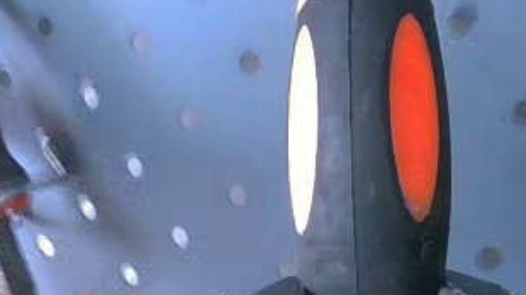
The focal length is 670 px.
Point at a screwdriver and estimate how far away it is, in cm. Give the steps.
Location: (370, 150)
Opposite edges: (304, 286), (442, 286)
Span in pixels = 442 - 304 = 138 px
True span ≈ 1.8 cm
Distance from the camera = focal length * true span / span in pixels = 670 * 1.8 / 138 = 8.7 cm
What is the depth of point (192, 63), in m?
0.16
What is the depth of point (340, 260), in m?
0.09
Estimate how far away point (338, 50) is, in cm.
9.1
